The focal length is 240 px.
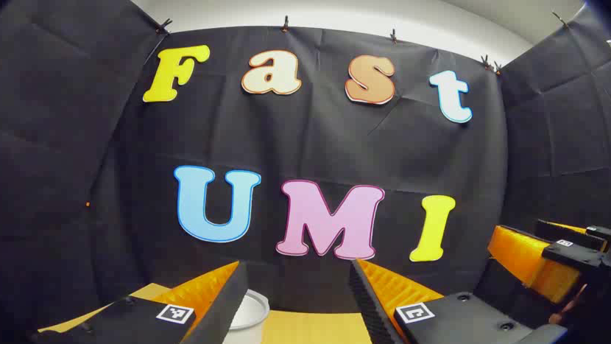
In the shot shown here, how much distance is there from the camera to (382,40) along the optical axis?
0.814 metres

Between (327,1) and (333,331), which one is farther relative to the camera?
(327,1)

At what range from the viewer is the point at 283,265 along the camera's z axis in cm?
77.8

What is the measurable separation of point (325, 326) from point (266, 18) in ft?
5.159

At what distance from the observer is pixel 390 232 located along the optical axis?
77.8 cm

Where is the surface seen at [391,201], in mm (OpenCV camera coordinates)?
(302, 118, 779)

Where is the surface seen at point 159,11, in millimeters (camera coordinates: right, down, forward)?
(-955, -1195, 968)

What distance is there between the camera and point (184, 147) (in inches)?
30.73

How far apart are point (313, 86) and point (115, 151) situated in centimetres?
86.8

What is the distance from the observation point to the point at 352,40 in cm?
80.4

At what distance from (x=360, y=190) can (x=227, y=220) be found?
0.473 metres

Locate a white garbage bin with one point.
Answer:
(244, 336)

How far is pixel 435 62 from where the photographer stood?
81.4cm

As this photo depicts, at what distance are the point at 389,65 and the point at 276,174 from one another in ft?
2.118

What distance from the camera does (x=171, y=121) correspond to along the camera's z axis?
0.780 m

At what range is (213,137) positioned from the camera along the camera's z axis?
30.82 inches

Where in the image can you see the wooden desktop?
[297,343]
